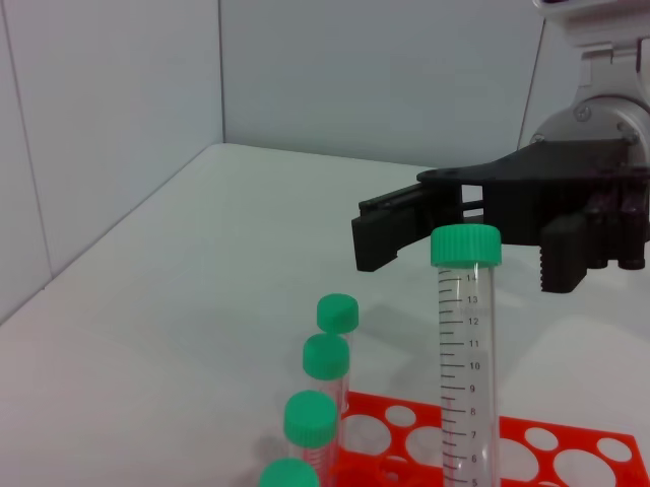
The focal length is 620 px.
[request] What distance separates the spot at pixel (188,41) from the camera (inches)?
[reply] 27.1
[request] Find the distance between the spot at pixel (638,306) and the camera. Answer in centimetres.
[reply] 53.6
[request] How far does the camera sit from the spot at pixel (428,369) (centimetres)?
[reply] 44.6
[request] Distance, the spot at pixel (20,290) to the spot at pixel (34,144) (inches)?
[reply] 4.4
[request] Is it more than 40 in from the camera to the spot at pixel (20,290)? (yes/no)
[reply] No
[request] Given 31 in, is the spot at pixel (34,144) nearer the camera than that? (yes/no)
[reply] Yes
